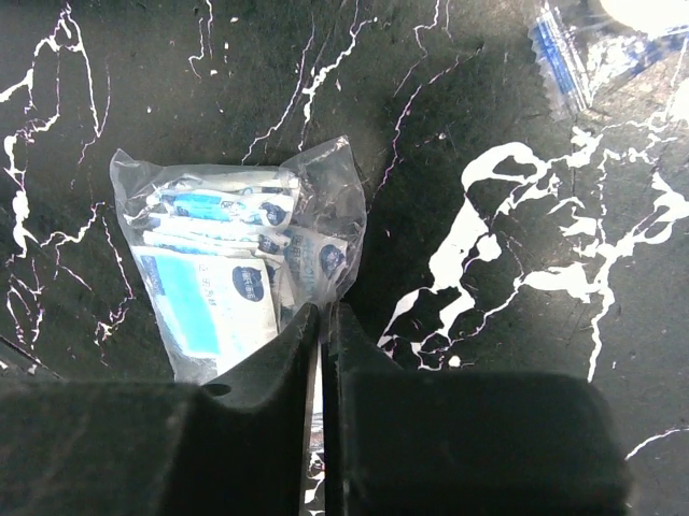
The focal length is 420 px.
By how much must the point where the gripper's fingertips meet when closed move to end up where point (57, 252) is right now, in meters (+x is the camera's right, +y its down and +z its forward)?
(-0.119, -0.021, 0.036)

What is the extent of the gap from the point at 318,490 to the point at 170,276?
4.93 inches

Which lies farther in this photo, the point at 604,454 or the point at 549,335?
the point at 549,335

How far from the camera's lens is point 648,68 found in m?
0.10

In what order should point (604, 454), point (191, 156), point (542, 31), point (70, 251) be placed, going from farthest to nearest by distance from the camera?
point (70, 251) > point (191, 156) > point (542, 31) > point (604, 454)

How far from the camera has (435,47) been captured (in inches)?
4.34

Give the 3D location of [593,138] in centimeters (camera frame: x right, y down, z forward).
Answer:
(6.4, -3.2, 10.7)

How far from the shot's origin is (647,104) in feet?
0.33

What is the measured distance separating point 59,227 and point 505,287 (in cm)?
17.9

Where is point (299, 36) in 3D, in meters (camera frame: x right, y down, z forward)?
(-0.013, -0.064, 0.119)

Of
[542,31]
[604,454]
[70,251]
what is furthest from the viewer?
[70,251]

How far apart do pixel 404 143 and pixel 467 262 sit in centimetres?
4.1

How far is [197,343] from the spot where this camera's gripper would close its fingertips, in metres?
0.05

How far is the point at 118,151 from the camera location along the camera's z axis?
0.505ft

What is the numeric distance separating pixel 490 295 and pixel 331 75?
0.268ft

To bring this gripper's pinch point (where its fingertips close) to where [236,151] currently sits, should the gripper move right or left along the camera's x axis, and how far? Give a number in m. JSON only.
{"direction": "left", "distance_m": 0.028}

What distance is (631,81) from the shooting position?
100 mm

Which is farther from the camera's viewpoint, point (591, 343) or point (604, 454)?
point (591, 343)

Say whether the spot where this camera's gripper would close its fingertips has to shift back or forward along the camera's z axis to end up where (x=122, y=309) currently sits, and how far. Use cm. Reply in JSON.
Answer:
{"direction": "forward", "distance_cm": 3.8}

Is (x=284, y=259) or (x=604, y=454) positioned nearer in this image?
(x=604, y=454)

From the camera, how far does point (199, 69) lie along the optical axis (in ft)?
0.43

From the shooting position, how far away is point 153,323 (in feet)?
0.60

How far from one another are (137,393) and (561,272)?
12.1cm

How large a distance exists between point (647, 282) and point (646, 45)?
0.06 m

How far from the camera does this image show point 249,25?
122mm

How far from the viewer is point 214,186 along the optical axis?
12.6cm

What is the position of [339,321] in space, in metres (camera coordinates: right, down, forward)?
(-0.002, 0.017, 0.118)
